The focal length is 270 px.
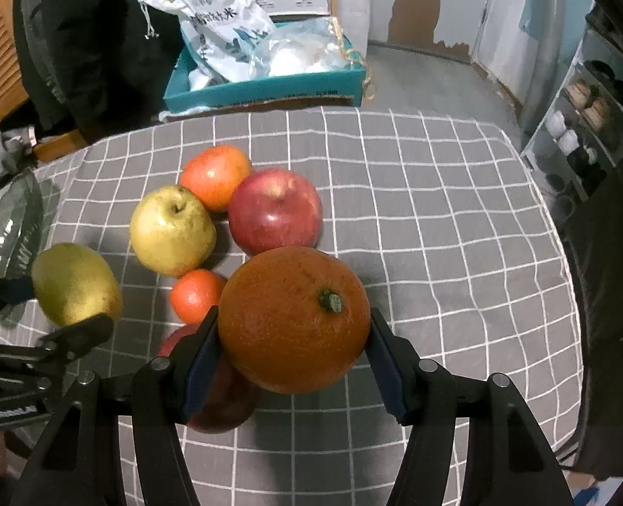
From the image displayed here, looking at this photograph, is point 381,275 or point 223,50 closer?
point 381,275

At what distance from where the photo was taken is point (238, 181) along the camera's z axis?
0.203 meters

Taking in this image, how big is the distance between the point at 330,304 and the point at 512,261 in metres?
0.222

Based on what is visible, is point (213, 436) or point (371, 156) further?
point (371, 156)

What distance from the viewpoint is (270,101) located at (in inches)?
15.32

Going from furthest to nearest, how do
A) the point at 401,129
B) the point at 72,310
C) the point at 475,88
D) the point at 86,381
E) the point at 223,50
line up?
the point at 475,88 → the point at 223,50 → the point at 401,129 → the point at 72,310 → the point at 86,381

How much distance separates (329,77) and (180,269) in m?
0.376

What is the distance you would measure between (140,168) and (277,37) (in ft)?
1.073

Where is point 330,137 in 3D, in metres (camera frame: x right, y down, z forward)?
(0.021, -0.121, 0.261)

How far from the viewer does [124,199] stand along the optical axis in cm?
24.2

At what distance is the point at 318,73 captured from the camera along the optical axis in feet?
1.180

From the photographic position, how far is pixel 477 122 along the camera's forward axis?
10.61 inches

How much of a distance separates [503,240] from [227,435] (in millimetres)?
293

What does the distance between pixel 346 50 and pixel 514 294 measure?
0.406 m

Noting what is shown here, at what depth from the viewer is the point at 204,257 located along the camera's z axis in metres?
0.188

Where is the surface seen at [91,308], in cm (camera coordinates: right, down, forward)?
(-12.7, 3.4, 11.5)

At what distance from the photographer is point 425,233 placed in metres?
0.234

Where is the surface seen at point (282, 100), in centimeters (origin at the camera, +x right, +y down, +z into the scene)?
(-4.5, -25.6, 39.6)

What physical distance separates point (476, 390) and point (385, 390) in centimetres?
3.1

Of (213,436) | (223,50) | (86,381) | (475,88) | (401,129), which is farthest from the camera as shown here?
(475,88)

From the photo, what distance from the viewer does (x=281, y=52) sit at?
0.373 m

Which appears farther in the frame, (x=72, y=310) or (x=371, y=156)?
(x=371, y=156)

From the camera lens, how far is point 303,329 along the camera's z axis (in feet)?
0.278
